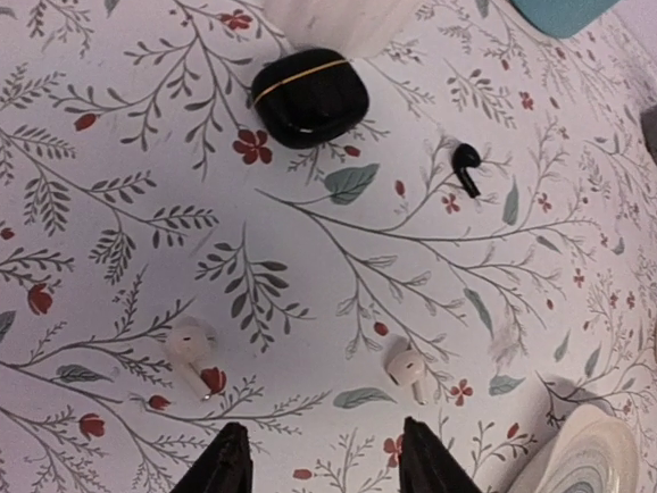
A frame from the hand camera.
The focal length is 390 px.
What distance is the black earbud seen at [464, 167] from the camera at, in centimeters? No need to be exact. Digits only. 21
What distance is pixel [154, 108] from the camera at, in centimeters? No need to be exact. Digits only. 16
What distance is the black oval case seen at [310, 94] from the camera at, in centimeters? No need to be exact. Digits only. 16
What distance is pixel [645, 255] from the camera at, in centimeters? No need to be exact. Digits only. 29
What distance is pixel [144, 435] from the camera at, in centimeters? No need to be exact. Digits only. 14
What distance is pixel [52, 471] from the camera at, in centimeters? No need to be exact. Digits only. 12
